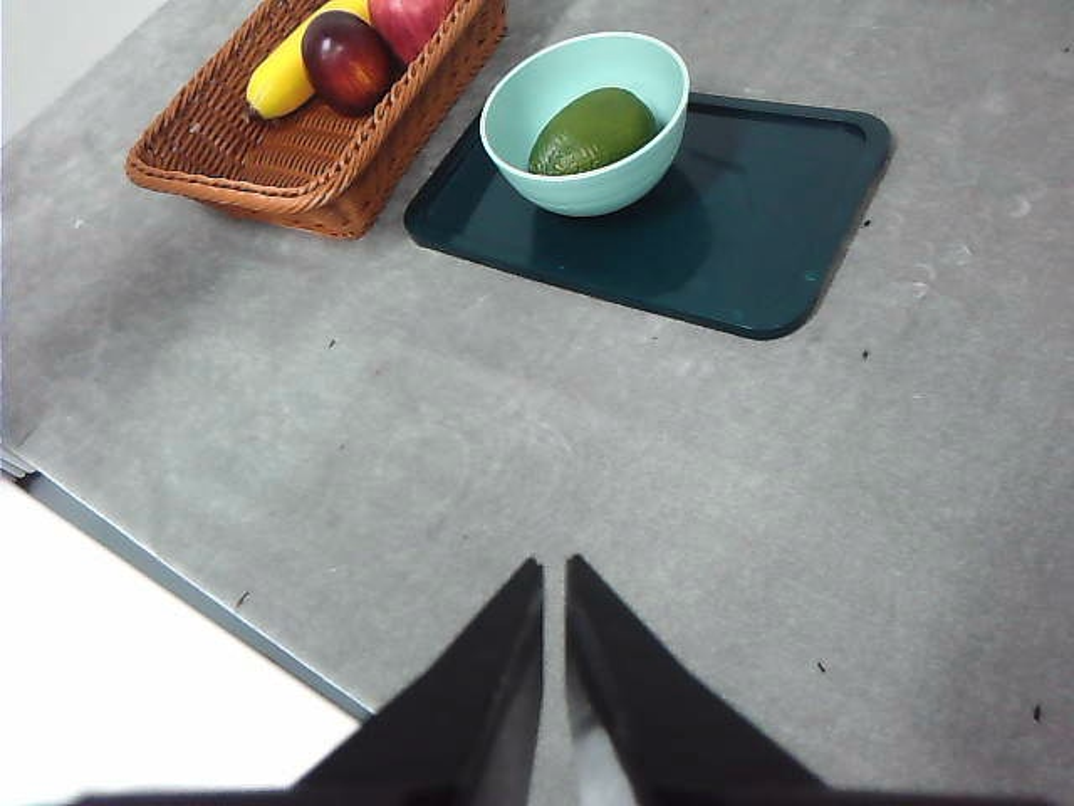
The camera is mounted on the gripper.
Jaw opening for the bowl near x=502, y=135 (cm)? Approximately 11.5 cm.
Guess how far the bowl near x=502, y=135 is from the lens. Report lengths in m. Approximately 0.445 m.
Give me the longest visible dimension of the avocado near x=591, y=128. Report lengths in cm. Approximately 7.2 cm.
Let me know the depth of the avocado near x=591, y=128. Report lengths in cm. Approximately 42.3 cm.
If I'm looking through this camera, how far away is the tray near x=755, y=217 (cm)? Approximately 42.3 cm.
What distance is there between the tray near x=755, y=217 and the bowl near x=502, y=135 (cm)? Approximately 15.4 cm.
